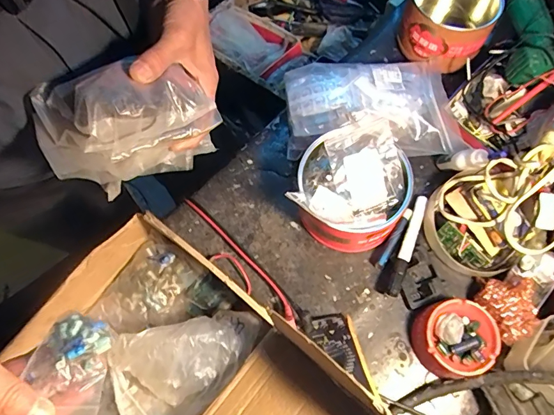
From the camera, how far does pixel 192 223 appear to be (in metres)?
0.549

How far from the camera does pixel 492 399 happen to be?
1.373ft

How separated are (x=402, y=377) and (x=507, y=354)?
118 millimetres

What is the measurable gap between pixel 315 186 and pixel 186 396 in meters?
0.257

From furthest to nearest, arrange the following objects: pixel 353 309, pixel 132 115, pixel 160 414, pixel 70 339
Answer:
pixel 353 309 → pixel 160 414 → pixel 132 115 → pixel 70 339

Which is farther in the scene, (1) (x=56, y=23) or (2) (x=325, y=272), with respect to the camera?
(2) (x=325, y=272)

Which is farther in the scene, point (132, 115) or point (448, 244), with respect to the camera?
point (448, 244)

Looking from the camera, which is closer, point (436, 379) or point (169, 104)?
point (169, 104)

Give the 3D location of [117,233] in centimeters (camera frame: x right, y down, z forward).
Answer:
(-16.8, 2.8, 45.8)

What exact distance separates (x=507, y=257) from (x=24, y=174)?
1.948ft

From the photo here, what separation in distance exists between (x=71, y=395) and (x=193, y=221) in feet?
0.909

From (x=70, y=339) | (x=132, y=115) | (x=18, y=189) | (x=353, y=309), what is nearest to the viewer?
(x=70, y=339)

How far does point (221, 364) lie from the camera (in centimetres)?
41.9

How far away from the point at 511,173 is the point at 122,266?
0.478 m

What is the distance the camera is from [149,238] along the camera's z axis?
0.498 metres

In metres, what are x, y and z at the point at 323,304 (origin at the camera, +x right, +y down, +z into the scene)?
(0.056, 0.116, 0.495)

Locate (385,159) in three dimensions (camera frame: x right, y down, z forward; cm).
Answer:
(12.2, -5.3, 45.5)

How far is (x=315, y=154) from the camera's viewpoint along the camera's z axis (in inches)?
19.54

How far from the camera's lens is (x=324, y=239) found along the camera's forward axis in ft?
1.633

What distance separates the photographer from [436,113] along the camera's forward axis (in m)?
0.524

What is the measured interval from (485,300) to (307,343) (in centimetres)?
25.4

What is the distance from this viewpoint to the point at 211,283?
47.6cm

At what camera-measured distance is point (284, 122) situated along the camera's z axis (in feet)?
1.974
